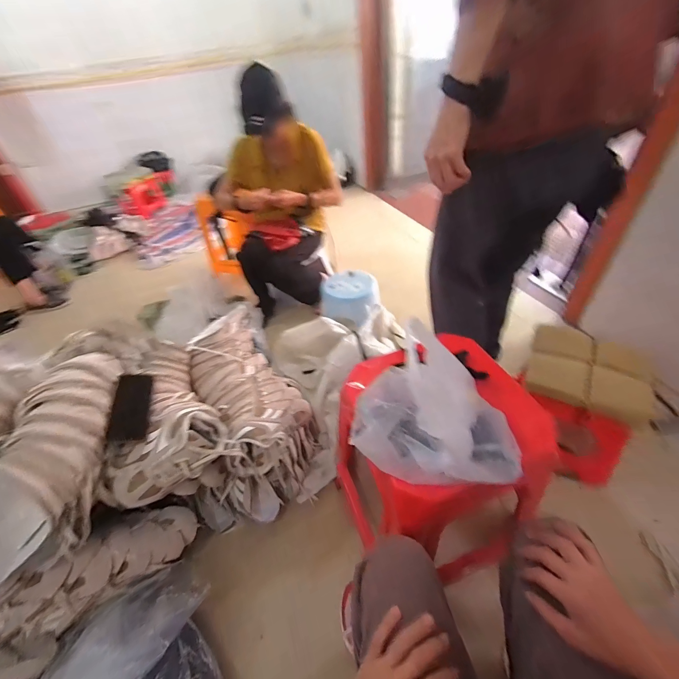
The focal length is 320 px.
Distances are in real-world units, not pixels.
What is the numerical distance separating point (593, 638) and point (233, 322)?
937 mm

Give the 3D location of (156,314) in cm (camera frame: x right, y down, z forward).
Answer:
(-86.8, -12.1, 153.4)

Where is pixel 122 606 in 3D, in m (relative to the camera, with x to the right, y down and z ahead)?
(-0.441, 0.544, 0.657)

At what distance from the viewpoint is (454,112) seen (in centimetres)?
52.8

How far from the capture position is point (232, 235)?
1.697 m

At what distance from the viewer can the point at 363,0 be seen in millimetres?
1996

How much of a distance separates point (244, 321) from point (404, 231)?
5.364 ft

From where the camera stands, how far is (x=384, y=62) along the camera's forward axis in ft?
7.295

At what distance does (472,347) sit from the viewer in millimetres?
648

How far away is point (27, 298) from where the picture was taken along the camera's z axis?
188.1 cm

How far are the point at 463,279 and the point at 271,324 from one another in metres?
0.966

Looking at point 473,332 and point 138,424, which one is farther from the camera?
point 473,332

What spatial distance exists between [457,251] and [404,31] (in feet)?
6.895

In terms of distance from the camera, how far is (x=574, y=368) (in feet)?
2.912

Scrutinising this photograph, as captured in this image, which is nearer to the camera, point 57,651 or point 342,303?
point 57,651

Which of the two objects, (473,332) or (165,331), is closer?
(473,332)

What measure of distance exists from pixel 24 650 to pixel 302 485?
608mm

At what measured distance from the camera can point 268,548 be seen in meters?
0.995

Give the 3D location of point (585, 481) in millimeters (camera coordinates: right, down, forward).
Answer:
(714, 410, 937)

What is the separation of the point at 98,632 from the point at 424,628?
66.1 centimetres

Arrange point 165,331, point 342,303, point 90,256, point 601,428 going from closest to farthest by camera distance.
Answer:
point 601,428 < point 342,303 < point 165,331 < point 90,256

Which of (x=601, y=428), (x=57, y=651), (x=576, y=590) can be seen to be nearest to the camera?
(x=576, y=590)

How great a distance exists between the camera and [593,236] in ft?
3.889
